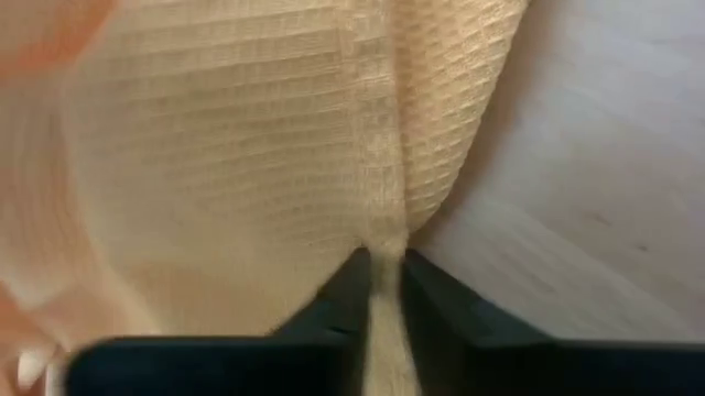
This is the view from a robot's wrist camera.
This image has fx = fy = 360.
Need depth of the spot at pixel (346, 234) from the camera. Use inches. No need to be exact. Approximately 4in.
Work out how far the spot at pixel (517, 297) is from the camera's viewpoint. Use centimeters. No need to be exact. Approximately 9cm.
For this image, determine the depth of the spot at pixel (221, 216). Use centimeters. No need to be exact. Approximately 13cm.
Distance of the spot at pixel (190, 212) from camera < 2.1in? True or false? False.
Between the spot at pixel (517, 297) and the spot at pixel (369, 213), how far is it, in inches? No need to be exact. Approximately 2in.
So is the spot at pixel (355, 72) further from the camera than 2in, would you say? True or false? True.
